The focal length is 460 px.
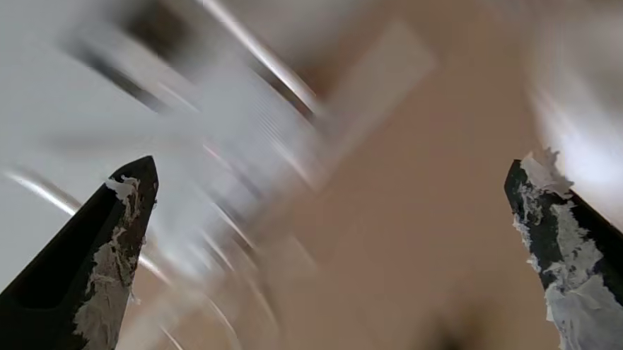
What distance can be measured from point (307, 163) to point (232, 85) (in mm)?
110

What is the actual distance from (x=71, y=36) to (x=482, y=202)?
37.6 centimetres

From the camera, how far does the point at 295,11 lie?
18.15 inches

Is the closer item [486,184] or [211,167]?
[486,184]

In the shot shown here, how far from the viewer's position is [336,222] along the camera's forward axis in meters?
0.46

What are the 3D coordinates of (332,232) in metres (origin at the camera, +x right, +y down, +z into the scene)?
(0.019, 0.057, 0.456)

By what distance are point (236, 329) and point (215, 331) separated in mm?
29

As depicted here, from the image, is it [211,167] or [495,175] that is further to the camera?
[211,167]

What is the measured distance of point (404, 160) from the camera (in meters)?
0.44

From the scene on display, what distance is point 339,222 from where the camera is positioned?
1.493ft

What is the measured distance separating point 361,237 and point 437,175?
0.09m

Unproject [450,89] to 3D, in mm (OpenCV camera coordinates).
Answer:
(123, -76, 419)

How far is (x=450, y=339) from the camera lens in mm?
358

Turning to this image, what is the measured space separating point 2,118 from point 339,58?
1.051 feet

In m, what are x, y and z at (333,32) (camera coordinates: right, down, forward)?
(0.022, -0.148, 0.487)

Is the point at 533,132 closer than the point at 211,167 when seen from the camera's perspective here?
Yes

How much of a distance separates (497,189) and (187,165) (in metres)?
0.31

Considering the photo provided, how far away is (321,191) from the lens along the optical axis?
475 mm

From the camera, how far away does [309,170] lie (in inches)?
18.94

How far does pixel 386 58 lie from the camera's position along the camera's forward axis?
0.45 meters

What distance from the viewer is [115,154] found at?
46.3cm
